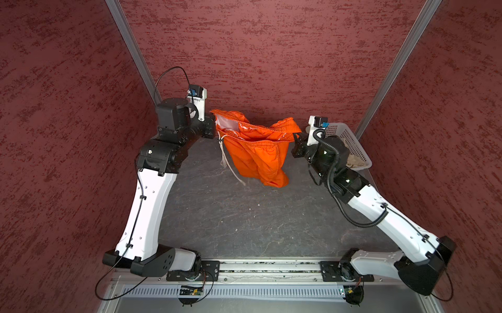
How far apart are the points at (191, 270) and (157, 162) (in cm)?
44.6
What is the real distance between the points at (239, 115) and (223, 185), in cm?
47.2
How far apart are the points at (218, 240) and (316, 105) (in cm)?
87.0
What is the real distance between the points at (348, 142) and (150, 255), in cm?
110.5
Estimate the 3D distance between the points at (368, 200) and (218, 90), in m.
0.86
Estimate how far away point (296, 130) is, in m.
0.64
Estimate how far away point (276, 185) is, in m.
0.93
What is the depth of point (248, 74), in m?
0.94
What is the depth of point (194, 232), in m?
0.85
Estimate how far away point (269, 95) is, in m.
1.03
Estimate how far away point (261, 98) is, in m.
1.04
